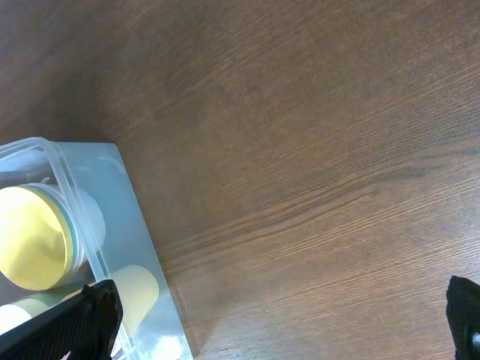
lateral correction for the yellow bowl at <26, 230> (centimeters): left 27.9
the container at <77, 168> forward offset from the gripper tips along the gripper's axis (centimeters): 21.5
TCP lateral offset to the container at <77, 168> (centimeters): left 19.4
the yellow bowl at <26, 230> approach-axis distance ahead of gripper (centimeters): 22.7
